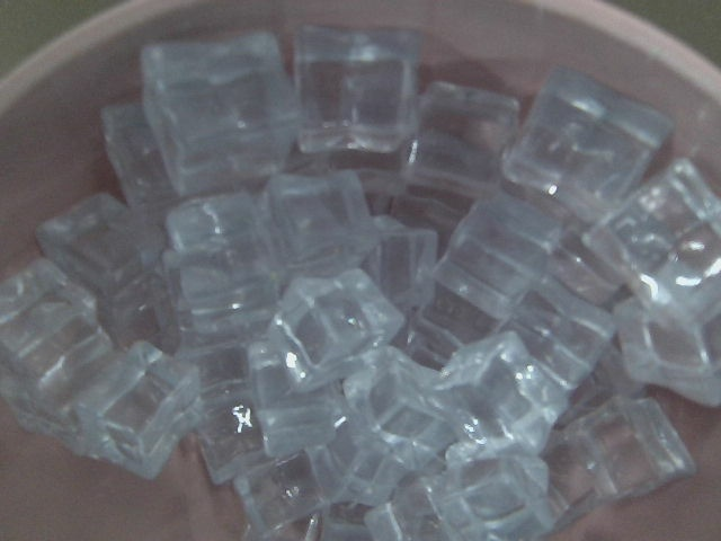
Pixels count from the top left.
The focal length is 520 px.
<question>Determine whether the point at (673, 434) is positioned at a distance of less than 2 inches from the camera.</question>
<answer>no</answer>
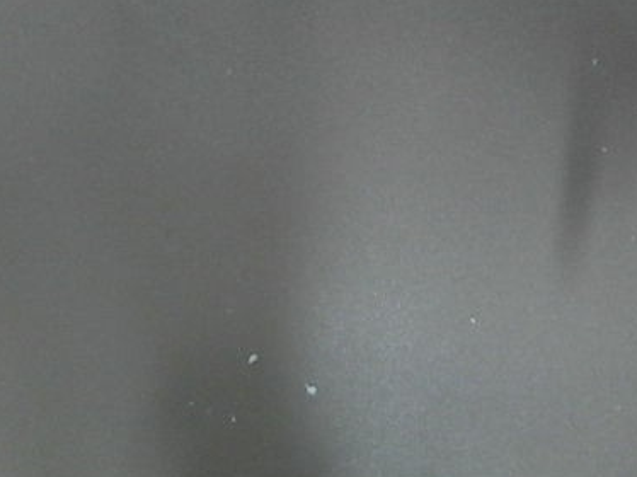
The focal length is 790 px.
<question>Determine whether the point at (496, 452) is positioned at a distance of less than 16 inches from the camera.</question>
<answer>yes</answer>
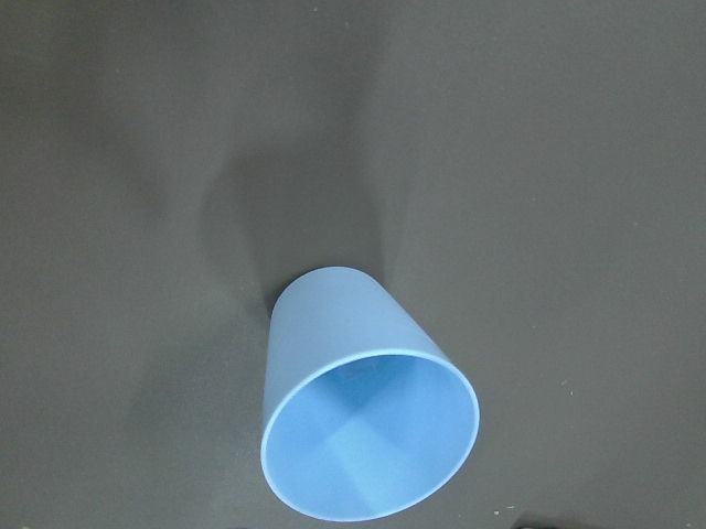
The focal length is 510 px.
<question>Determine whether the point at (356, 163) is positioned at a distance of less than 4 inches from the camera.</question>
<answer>no</answer>
